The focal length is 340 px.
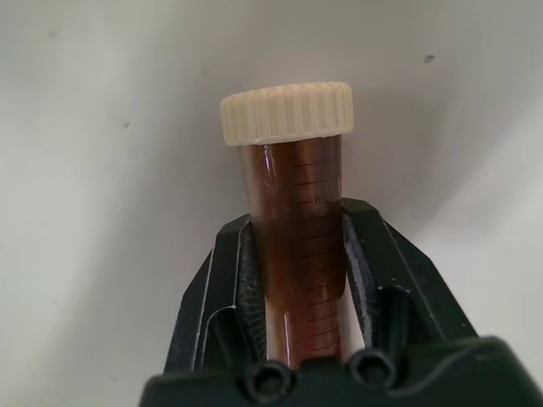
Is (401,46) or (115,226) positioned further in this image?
(115,226)

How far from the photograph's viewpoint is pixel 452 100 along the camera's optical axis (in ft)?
0.308

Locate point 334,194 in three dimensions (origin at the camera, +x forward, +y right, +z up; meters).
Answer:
(0.086, 0.016, 0.002)

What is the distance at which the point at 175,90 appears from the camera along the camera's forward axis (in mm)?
102

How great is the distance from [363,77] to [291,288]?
0.060m

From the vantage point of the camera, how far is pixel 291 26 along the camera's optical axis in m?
0.094

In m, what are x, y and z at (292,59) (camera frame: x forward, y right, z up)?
(0.095, 0.006, 0.040)

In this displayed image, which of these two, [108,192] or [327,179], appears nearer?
[327,179]

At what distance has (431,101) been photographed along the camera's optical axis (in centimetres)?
9.4

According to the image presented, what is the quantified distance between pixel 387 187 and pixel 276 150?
38 mm

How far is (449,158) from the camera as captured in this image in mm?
97

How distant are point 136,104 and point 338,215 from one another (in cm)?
7.0

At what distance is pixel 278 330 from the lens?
9.7cm

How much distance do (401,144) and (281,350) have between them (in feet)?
0.223

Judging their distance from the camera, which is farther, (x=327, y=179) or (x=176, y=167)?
(x=176, y=167)

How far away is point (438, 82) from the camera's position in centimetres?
9.3

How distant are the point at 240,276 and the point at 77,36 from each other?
90 mm

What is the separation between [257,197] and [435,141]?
53 millimetres

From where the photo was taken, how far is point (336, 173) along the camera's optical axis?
86 mm

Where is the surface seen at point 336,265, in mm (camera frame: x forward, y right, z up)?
(90, 17, -16)

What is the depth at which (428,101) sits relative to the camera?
0.094m
